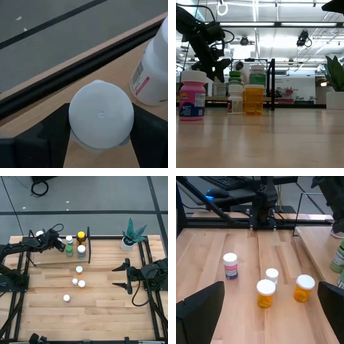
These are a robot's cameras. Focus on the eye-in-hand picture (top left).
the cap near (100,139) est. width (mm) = 37
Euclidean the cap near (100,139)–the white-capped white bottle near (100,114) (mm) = 14
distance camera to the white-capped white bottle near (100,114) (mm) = 86
